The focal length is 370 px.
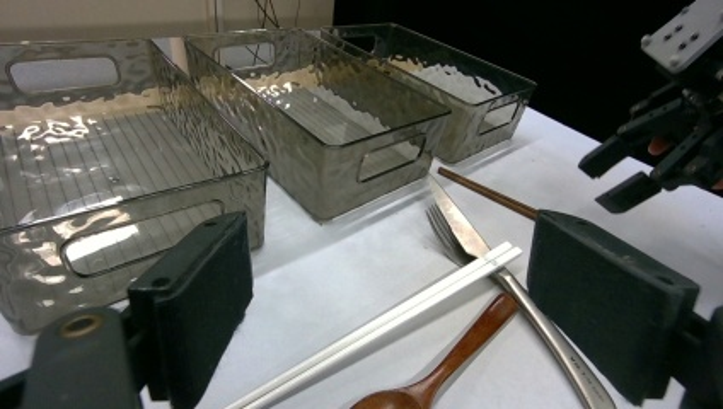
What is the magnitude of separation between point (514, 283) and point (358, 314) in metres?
0.12

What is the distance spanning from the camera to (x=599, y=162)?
0.34 m

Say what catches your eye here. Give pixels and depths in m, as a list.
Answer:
- white chopsticks (393, 317): 0.252 m

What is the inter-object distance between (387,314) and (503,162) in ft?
0.92

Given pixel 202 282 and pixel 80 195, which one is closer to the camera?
pixel 202 282

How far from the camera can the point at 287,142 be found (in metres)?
0.30

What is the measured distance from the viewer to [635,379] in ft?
0.23

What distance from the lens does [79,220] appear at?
0.592 ft

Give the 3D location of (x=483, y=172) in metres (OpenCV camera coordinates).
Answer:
(0.142, -0.036, 0.423)

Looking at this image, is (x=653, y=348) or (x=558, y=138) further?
(x=558, y=138)

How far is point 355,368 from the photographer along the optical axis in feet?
0.72

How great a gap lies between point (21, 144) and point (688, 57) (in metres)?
0.53

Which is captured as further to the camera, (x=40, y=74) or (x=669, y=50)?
(x=40, y=74)

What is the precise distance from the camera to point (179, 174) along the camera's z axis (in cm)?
32.9

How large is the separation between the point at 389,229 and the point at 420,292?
0.222 feet

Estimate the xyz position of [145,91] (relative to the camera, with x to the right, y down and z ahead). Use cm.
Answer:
(-23.3, -12.3, 39.9)

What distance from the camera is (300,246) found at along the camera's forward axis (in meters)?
0.29

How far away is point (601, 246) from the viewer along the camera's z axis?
77 mm
